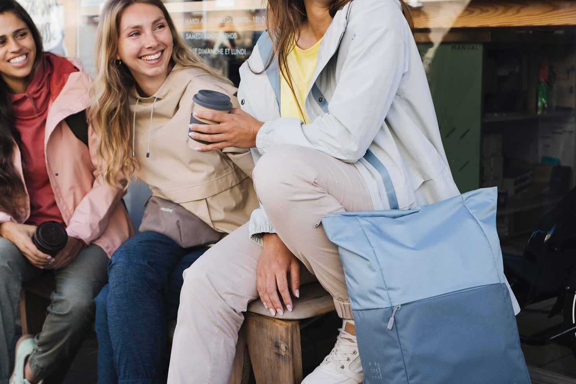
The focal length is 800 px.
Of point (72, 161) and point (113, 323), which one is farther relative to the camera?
point (72, 161)

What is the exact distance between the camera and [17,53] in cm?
294

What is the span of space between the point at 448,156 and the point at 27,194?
154cm

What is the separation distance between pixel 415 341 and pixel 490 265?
240 mm

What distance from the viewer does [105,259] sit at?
2.84m

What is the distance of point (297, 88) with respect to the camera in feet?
7.45

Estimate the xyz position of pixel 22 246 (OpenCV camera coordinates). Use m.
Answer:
(-0.91, 0.19, 2.69)

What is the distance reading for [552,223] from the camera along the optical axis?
2.55 m

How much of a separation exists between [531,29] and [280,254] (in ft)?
3.64

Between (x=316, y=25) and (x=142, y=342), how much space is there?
3.36 ft

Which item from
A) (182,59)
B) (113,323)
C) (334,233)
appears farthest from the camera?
(182,59)

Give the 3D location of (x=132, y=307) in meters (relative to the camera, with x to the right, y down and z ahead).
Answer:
(-0.44, 0.33, 2.25)

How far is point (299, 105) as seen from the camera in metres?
2.26

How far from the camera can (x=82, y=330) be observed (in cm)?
271

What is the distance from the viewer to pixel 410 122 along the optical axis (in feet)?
6.81

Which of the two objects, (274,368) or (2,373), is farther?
(2,373)

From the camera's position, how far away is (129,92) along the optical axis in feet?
8.82

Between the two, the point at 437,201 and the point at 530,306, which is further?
the point at 530,306

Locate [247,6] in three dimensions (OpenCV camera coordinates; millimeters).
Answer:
(-172, -788, 3358)

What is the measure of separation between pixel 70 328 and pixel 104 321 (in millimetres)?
369

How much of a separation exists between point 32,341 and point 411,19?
1738 mm

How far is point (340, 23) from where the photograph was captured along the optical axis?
2.09 meters

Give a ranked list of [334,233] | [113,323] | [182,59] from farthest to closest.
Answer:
[182,59] → [113,323] → [334,233]
